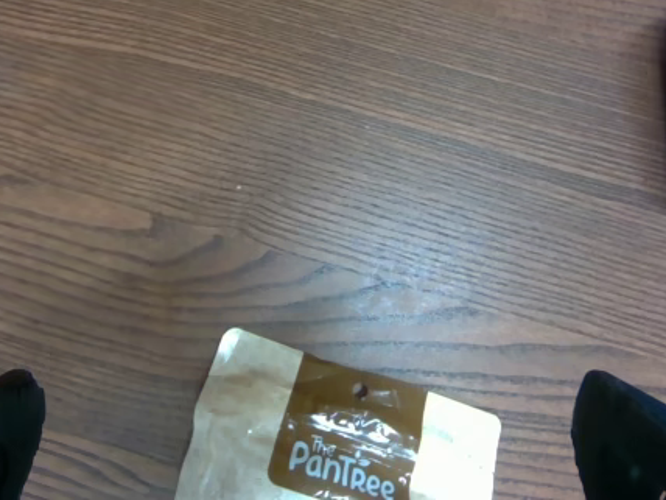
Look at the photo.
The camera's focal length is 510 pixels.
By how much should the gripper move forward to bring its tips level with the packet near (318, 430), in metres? To be level with the packet near (318, 430), the gripper must still advance 0.107 metres.
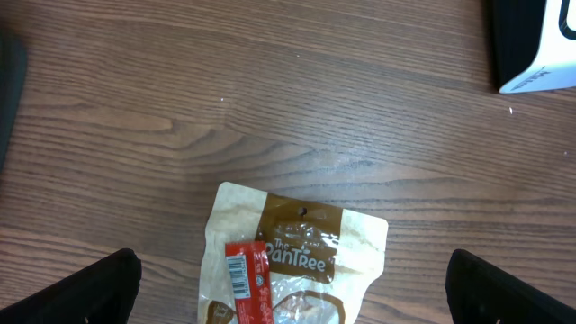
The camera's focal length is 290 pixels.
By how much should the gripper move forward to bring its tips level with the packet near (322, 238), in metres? To be level with the packet near (322, 238), the gripper must still advance 0.122 metres.
